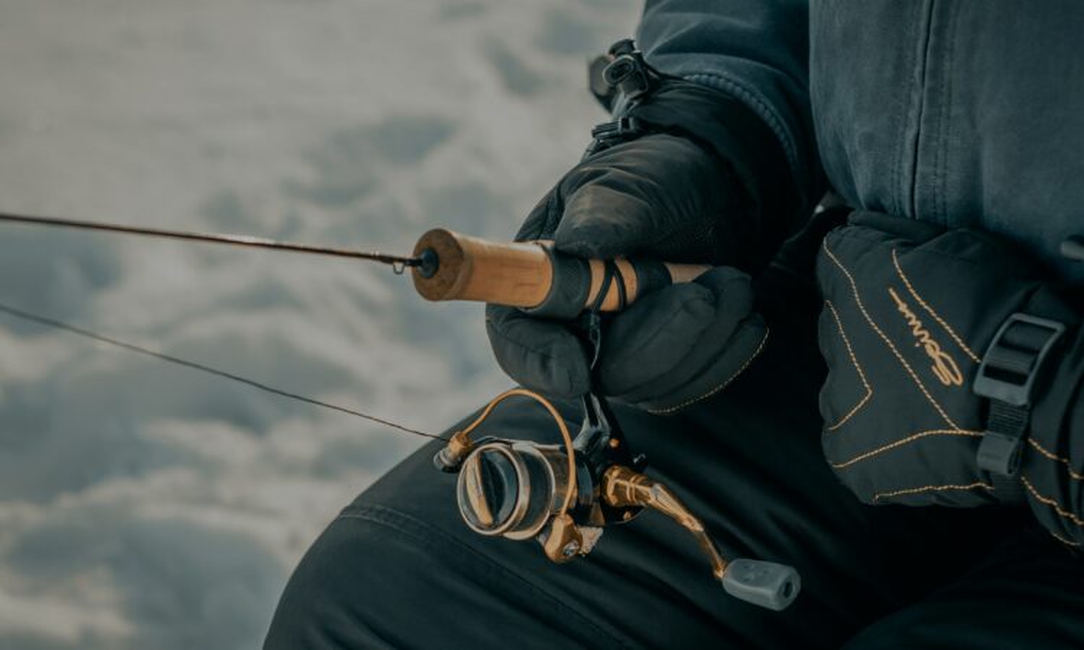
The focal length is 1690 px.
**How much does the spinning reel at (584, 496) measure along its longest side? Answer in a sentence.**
In real life, the spinning reel at (584, 496) is about 0.130 m long.

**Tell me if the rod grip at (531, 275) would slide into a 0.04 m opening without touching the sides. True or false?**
True.

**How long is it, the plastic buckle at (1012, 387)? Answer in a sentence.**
The overall length of the plastic buckle at (1012, 387) works out to 0.051 m.

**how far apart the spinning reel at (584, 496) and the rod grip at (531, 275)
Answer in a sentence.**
The rod grip at (531, 275) lies at a distance from the spinning reel at (584, 496) of about 0.082 m.

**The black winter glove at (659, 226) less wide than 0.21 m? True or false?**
True.

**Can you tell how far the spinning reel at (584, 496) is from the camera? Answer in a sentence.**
The spinning reel at (584, 496) is at a depth of 0.596 m.

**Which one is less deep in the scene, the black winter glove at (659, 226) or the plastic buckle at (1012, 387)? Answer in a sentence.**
Of the black winter glove at (659, 226) and the plastic buckle at (1012, 387), the camera is closer to the plastic buckle.

